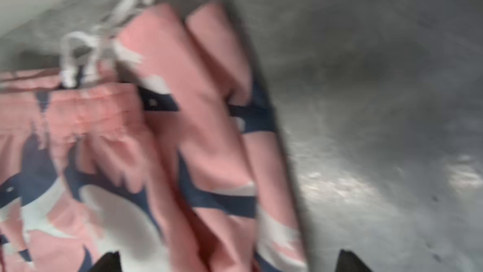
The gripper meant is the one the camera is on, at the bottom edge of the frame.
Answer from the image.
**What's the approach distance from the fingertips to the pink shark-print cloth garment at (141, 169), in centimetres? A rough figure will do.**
about 6 centimetres

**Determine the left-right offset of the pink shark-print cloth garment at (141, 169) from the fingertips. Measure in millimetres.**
46 millimetres left

